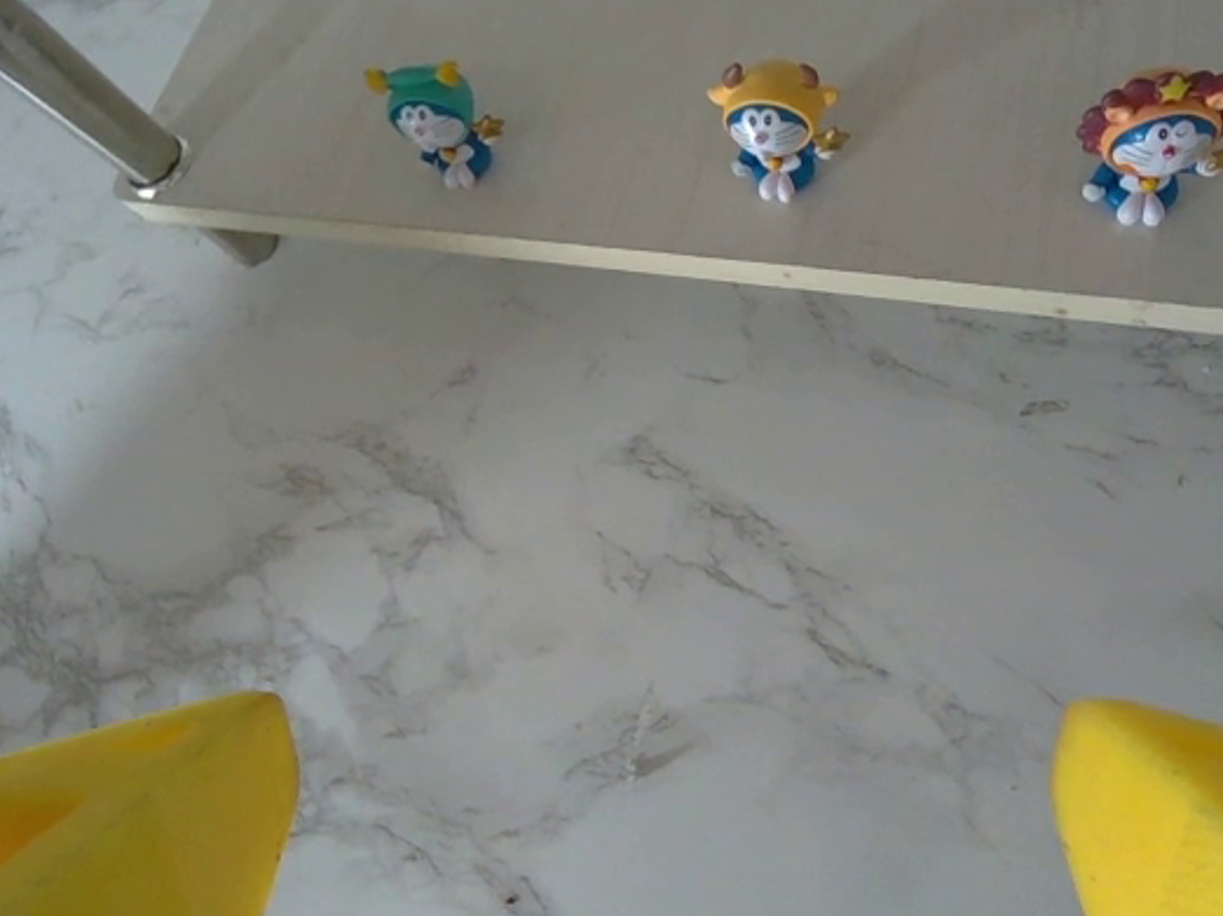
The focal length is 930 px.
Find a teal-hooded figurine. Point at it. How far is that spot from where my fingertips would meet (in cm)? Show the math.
Where the fingertips would meet: at (673, 745), depth: about 9.3 cm
Teal-hooded figurine: at (429, 101), depth: about 30.6 cm
Ahead = object depth - fingertip depth = 30.6 - 9.3 = 21.3 cm
Right of the fingertips: about -7.9 cm
Down from the fingertips: about -13.2 cm
Total distance = sqrt(ahead^2 + right^2 + down^2) = sqrt(21.3^2 + (-7.9)^2 + (-13.2)^2) = 26.3 cm
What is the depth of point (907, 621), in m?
0.302
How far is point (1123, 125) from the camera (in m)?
0.240
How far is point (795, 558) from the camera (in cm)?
31.9
